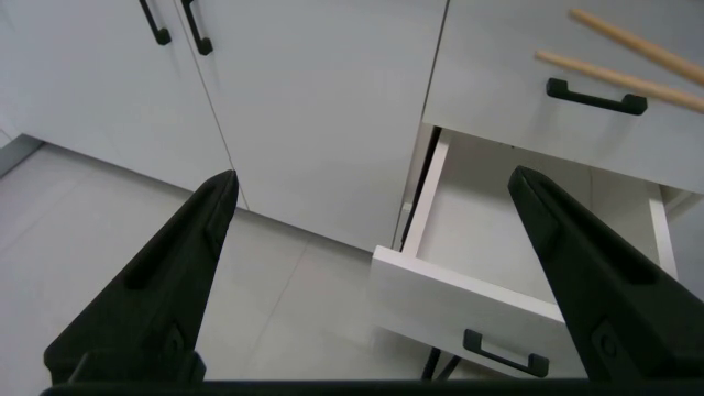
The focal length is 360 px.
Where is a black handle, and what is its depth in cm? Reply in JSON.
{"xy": [631, 105], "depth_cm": 38.7}
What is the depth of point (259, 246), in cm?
99.6
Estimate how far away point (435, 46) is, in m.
0.428
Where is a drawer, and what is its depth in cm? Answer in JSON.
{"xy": [463, 281], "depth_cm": 38.0}
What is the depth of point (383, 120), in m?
0.540
